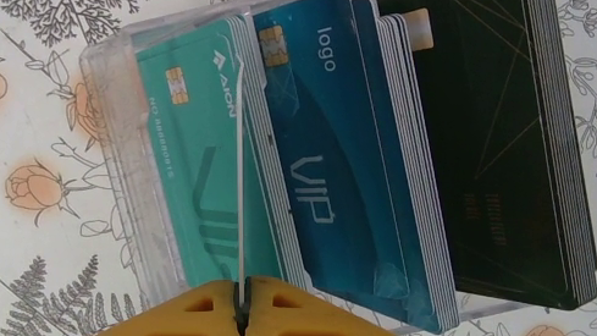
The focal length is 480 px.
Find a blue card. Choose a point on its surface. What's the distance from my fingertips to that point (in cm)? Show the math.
Where the fingertips would meet: pixel (243, 305), depth ≈ 9.4 cm
Blue card: pixel (319, 100), depth ≈ 13.2 cm
Forward = object depth − fingertip depth = 13.2 − 9.4 = 3.8 cm
Right of the fingertips ≈ 2.1 cm
Down from the fingertips ≈ -4.2 cm
Total distance = √(forward² + right² + down²) = √(3.8² + 2.1² + (-4.2)²) = 6.0 cm
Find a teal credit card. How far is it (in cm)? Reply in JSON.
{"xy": [188, 72], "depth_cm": 13.7}
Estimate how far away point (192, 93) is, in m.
0.14
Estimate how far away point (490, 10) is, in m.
0.12
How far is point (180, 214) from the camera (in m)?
0.16
